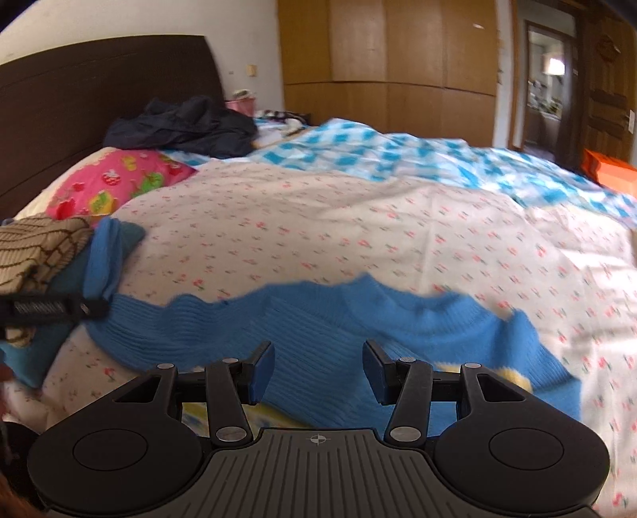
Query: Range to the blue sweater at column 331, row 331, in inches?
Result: 10.2 inches
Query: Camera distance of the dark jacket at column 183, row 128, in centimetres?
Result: 69.8 centimetres
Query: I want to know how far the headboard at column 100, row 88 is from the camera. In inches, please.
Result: 26.1 inches
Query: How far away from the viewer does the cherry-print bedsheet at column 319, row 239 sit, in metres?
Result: 0.422 metres
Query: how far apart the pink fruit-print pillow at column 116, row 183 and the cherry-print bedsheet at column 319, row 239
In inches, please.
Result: 19.4 inches
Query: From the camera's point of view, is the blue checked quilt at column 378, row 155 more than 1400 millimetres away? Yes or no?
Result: no
